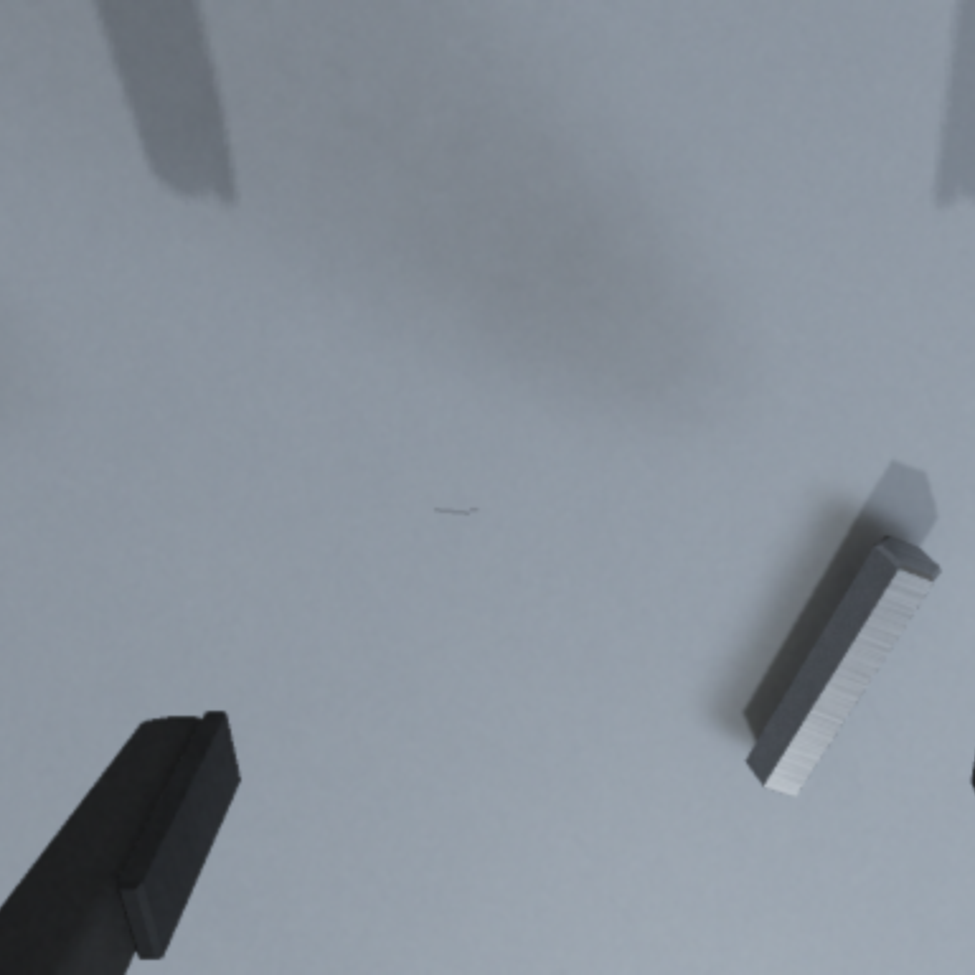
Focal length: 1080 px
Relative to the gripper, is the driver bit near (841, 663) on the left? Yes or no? no
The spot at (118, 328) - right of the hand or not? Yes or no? no
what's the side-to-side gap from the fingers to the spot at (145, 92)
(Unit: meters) 0.051 meters to the left
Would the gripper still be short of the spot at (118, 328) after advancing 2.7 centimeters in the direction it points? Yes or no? yes
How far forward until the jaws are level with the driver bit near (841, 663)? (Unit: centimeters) 2.9 centimeters
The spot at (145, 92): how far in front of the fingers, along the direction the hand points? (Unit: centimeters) 3.9 centimeters
